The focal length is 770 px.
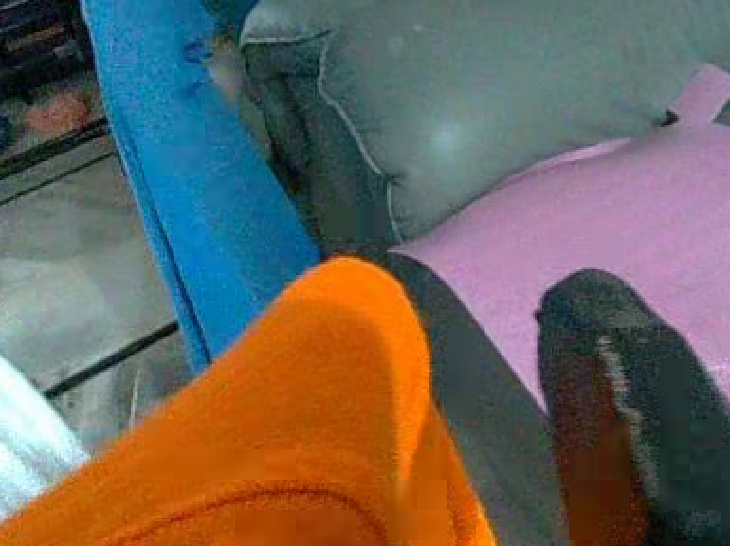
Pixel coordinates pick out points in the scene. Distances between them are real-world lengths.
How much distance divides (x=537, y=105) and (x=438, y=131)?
0.105m

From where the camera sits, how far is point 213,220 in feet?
2.364

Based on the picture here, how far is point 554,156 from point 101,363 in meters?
0.851

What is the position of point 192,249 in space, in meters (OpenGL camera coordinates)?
(-0.156, 0.021, -0.714)

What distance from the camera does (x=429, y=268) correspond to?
0.638 meters

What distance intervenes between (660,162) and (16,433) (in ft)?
2.344

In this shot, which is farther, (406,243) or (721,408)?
(406,243)

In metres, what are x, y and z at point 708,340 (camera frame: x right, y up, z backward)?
(0.262, -0.052, -0.563)

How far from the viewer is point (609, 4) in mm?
746

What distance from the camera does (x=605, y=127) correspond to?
74.7 centimetres

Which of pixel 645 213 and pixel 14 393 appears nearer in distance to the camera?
pixel 645 213

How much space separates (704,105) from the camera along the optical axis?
76.0 cm

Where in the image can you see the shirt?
(245,471)

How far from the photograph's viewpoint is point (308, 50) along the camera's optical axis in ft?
2.617

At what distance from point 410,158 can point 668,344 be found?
614 millimetres

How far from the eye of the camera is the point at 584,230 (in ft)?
2.129

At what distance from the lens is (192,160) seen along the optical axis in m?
0.710
